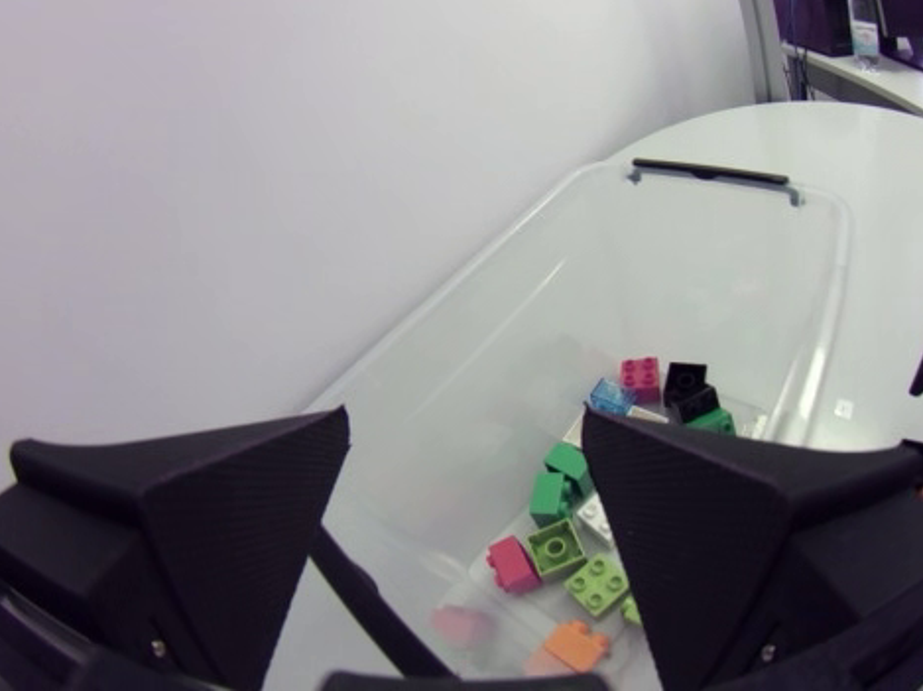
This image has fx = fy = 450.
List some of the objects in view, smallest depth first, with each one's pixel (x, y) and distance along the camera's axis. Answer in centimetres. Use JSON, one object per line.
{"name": "orange toy brick", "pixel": [573, 644], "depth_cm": 19.0}
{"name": "green toy brick", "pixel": [599, 583], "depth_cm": 22.3}
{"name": "pink toy brick", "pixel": [514, 571], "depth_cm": 23.9}
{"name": "clear plastic bin", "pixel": [455, 414], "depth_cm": 24.9}
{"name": "green toy brick", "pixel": [553, 550], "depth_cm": 25.7}
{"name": "white toy brick", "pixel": [591, 514], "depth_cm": 25.9}
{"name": "green toy brick", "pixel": [719, 420], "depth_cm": 26.0}
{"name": "green toy brick", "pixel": [552, 493], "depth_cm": 27.4}
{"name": "green toy brick", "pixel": [567, 459], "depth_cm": 28.9}
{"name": "blue toy brick", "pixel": [609, 396], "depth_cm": 32.0}
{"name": "pink toy brick", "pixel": [640, 376], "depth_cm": 33.0}

